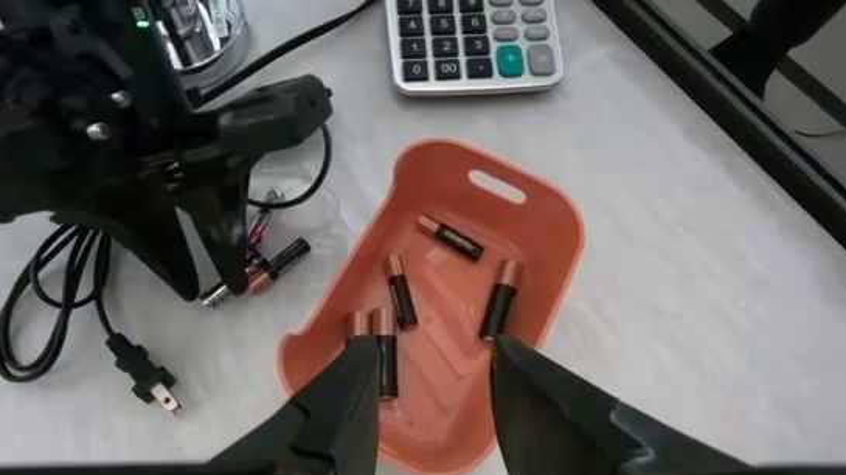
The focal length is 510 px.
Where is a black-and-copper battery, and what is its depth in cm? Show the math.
Position in the image: (509, 270)
Edge pixels: (489, 339), (513, 260)
Apparent span = √((513 − 489)² + (339 − 260)²) = 83 px
Actual span ≈ 4.8 cm
Distance = focal length × actual span / apparent span = 510 × 4.8 / 83 = 29.5 cm
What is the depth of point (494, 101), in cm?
35.0
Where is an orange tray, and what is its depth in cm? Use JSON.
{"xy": [436, 424], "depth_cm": 26.8}
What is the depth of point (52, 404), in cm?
27.3
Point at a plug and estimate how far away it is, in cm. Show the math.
Position in the image: (154, 379)
Edge pixels: (108, 340), (179, 410)
Apparent span = √((179 − 108)² + (410 − 340)²) = 100 px
Actual span ≈ 5.5 cm
Distance = focal length × actual span / apparent span = 510 × 5.5 / 100 = 28.1 cm
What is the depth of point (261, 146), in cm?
21.5
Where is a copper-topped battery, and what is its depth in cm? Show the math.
Position in the image: (447, 235)
Edge pixels: (418, 217), (482, 256)
Apparent span = √((482 − 418)² + (256 − 217)²) = 75 px
Actual span ≈ 4.4 cm
Distance = focal length × actual span / apparent span = 510 × 4.4 / 75 = 29.9 cm
